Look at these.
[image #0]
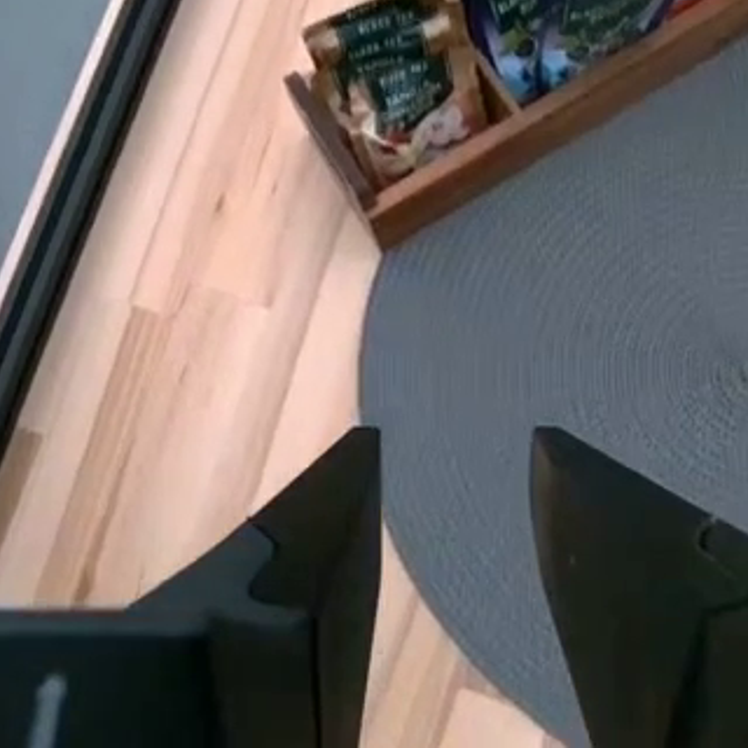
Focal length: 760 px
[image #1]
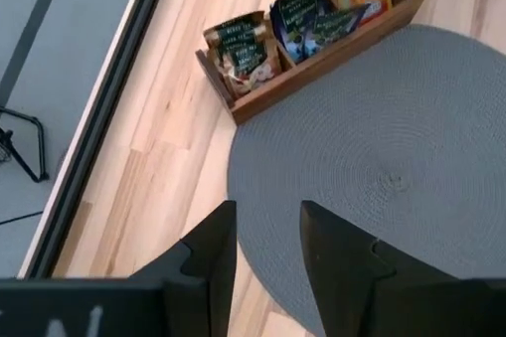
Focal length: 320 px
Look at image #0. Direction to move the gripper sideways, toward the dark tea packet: right.
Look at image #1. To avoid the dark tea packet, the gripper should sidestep left.
